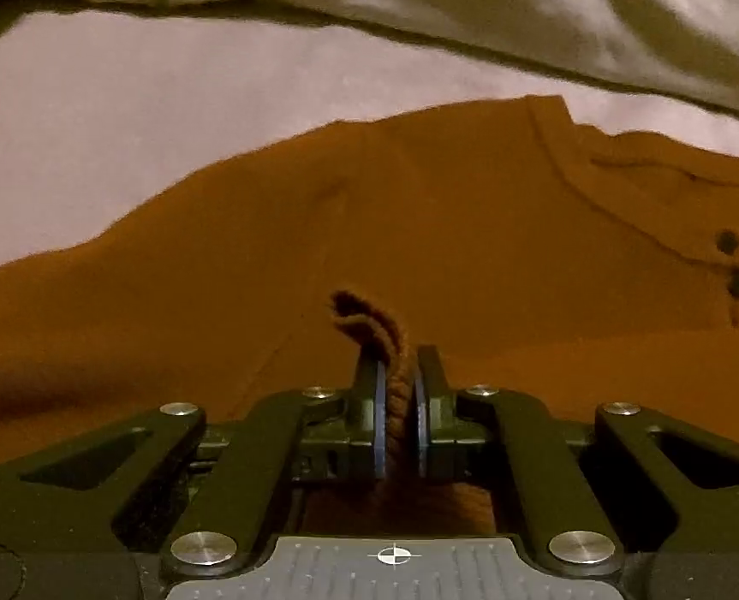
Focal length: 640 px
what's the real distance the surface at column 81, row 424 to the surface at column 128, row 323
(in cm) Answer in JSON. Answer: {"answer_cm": 4.0}
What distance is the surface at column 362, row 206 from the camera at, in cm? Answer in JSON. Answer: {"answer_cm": 26.2}
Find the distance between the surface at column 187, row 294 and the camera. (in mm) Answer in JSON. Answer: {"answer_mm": 222}
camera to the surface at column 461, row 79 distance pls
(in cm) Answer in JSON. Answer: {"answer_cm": 34.4}
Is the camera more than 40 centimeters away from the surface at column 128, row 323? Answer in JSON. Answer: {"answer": false}
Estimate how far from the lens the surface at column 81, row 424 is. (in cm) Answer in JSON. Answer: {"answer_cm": 18.5}
